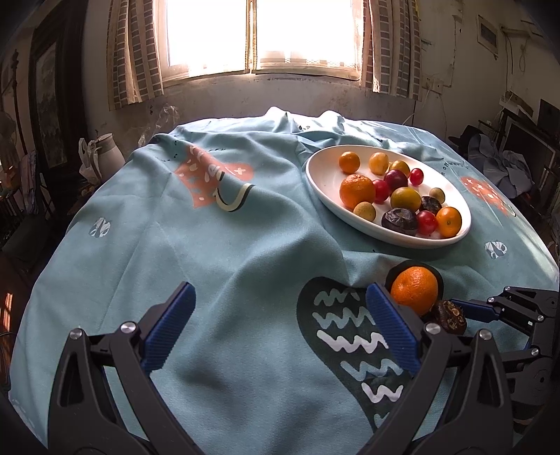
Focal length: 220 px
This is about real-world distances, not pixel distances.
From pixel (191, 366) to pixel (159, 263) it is 0.11 meters.
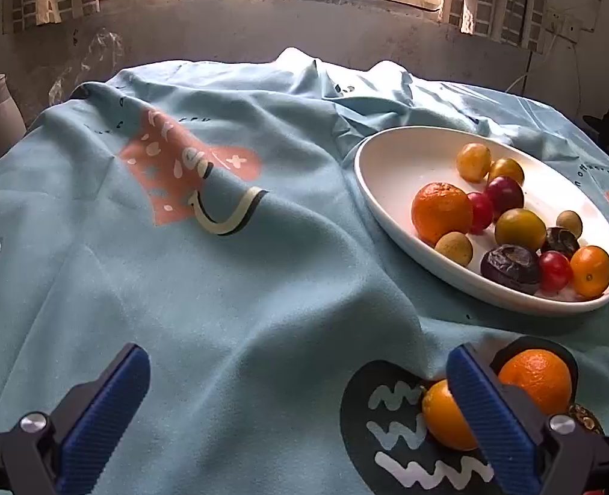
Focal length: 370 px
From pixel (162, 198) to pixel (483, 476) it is 0.28 meters.
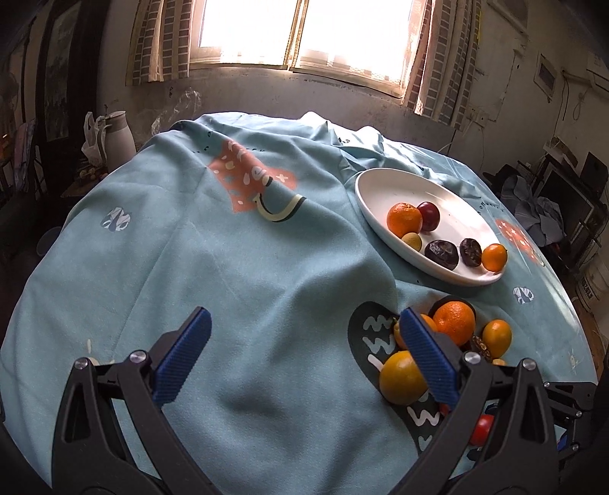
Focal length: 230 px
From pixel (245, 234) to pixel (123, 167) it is 0.25 meters.
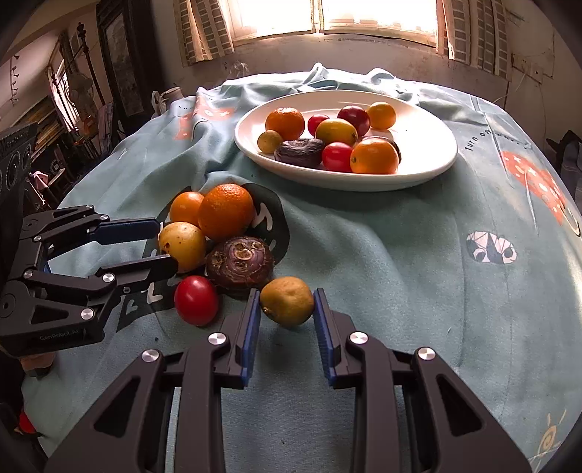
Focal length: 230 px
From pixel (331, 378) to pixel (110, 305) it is 0.11 meters.
